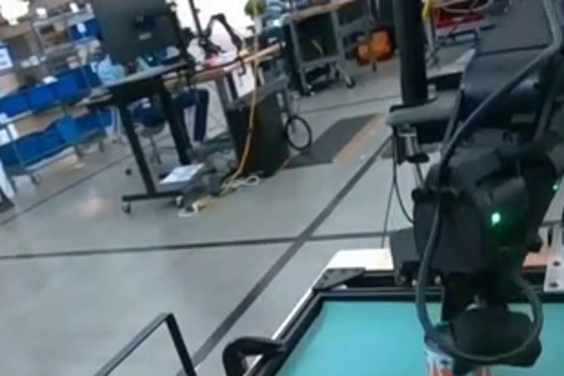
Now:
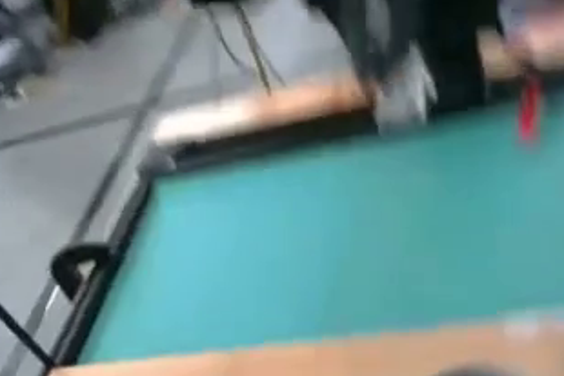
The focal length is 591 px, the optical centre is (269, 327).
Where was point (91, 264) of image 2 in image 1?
[258, 356]
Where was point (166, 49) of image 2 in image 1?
[329, 194]
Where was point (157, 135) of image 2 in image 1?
[331, 261]
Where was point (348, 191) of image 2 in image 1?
hidden
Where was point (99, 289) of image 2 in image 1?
out of view
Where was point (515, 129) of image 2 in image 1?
out of view
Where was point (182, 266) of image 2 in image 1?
[341, 375]
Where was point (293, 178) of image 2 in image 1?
hidden
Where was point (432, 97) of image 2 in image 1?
out of view
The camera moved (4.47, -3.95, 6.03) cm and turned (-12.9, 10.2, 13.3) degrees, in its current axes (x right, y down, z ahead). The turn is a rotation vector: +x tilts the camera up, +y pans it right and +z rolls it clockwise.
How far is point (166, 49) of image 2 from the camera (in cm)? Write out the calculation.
Same point in image 1: (329, 194)
Lens distortion: small
Corrected for the turn = (329, 194) rotated by (12.9, -10.2, -13.3) degrees = (173, 46)
Parallax in x = 173 - 166 = 7 px, too small to triangulate
Estimated depth ≈ 358.0 cm
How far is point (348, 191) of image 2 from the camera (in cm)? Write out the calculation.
Same point in image 1: hidden, so can't triangulate
Estimated depth ≈ 59.5 cm
